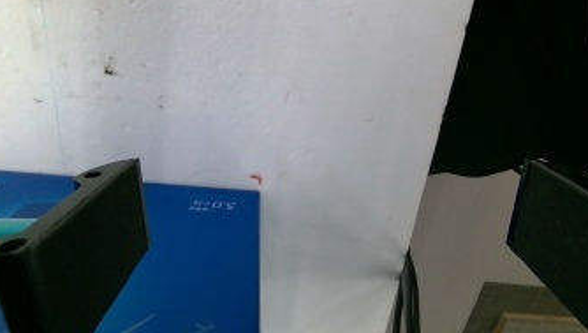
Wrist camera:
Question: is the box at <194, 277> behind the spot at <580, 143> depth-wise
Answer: No

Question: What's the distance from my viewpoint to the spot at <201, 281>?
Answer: Along the camera's viewing axis, the spot at <201, 281> is 211 millimeters out.

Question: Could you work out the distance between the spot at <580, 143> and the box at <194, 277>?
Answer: The vector from the spot at <580, 143> to the box at <194, 277> has a length of 416 millimeters.

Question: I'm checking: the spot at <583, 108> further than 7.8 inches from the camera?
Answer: Yes

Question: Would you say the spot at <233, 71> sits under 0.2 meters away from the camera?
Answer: No

